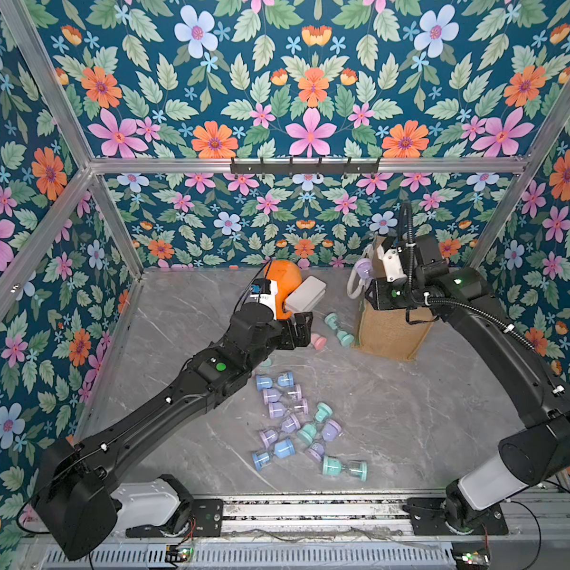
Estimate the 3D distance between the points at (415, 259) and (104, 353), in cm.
94.3
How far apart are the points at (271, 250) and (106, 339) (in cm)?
60.2
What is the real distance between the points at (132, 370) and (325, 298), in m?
0.622
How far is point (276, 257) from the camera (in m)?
1.226
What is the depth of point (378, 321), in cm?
90.2
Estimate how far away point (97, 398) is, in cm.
98.7
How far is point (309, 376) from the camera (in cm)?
97.2
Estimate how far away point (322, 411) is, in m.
0.892
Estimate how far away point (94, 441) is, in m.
0.435
